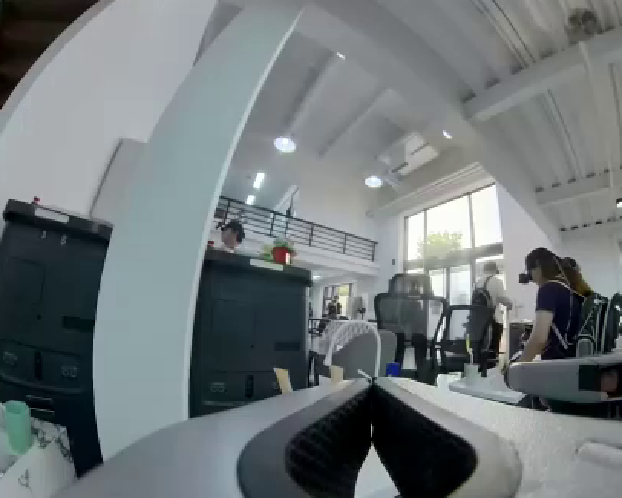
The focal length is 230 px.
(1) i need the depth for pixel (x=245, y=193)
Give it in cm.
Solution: Depth: 663.4 centimeters.
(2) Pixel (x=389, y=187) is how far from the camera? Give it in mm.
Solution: Close to 6947 millimeters.
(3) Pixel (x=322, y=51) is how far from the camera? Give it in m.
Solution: Depth: 3.935 meters.
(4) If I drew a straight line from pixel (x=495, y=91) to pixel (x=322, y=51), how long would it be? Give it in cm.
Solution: ~404.0 centimeters
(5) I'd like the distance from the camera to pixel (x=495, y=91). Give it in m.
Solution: The camera is 1.217 meters from pixel (x=495, y=91).
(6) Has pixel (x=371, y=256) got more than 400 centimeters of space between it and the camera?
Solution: Yes.
